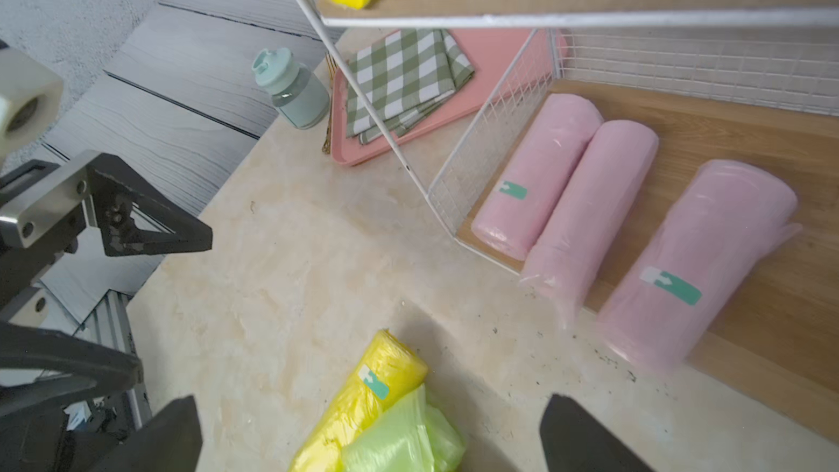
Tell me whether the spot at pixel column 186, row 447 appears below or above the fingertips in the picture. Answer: below
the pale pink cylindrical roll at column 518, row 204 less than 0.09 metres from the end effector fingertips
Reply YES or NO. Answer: NO
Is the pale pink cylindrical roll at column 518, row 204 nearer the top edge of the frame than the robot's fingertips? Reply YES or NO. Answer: YES
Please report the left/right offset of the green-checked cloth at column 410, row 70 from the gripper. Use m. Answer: right by 0.046
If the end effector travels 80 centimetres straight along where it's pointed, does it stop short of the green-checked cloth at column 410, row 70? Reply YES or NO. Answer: NO
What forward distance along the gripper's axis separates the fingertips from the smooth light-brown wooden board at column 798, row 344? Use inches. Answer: 3.5
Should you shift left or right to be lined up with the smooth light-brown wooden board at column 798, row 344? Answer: right
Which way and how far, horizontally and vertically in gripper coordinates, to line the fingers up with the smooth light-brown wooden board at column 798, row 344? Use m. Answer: right by 0.239 / down by 0.071
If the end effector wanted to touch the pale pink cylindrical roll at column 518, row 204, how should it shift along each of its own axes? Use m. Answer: right by 0.110 / down by 0.040 / forward by 0.186
